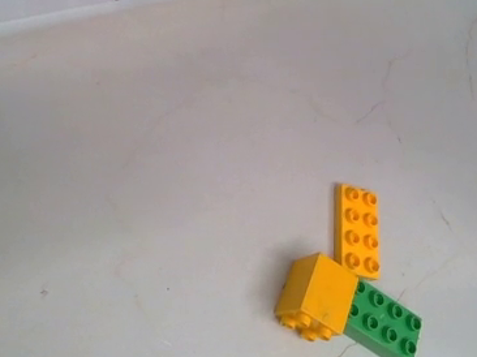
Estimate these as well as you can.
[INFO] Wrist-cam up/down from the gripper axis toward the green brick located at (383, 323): down
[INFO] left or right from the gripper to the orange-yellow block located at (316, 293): right
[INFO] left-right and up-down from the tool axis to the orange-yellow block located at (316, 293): right by 4.4 cm, then down by 15.8 cm
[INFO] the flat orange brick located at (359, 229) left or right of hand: right
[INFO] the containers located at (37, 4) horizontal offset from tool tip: left by 11.8 cm
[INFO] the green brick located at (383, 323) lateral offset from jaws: right by 9.2 cm
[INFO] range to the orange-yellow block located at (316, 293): 30.4 cm
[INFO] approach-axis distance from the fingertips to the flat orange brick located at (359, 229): 22.2 cm
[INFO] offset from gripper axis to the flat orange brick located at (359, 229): right by 8.3 cm, then down by 16.2 cm
